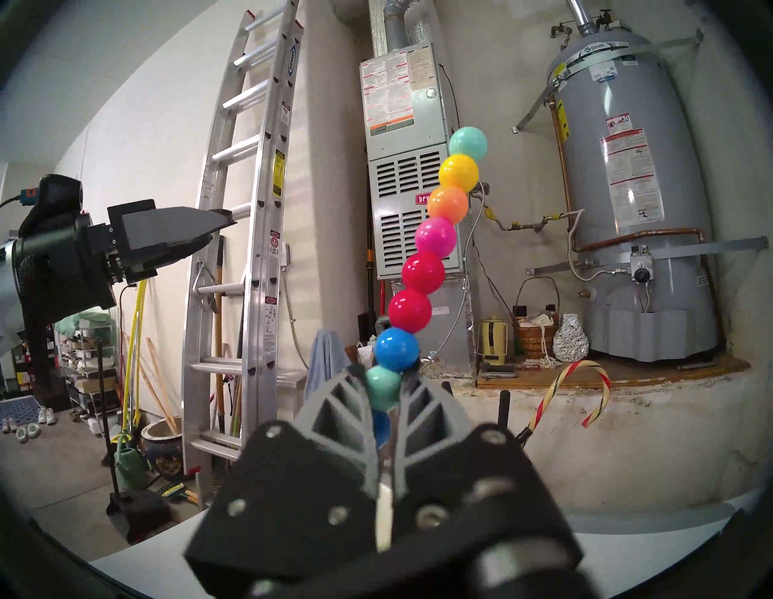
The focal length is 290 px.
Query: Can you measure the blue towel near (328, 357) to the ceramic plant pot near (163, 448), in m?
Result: 1.244
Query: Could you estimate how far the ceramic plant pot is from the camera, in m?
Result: 1.377
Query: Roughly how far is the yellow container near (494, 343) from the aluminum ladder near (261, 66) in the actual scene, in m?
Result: 1.851
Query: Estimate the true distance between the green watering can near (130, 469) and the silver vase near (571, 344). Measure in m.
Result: 2.382
